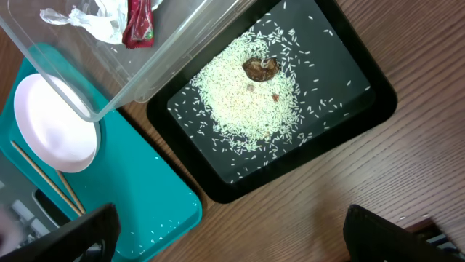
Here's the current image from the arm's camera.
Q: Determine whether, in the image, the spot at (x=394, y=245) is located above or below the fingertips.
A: Below.
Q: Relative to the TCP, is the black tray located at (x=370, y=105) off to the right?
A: Yes.
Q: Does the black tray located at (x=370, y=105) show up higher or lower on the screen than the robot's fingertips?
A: Higher.
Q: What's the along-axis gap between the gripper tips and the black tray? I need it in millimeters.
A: 202 millimetres.
